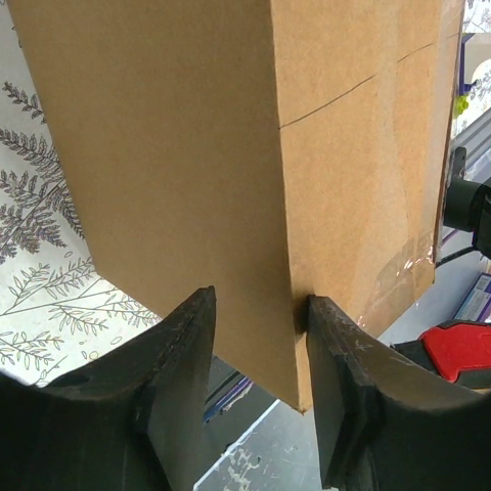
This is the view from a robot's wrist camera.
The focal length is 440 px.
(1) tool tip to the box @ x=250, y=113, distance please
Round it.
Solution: About 6 cm
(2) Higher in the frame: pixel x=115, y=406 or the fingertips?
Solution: The fingertips
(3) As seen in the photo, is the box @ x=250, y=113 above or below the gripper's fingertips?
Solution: Above
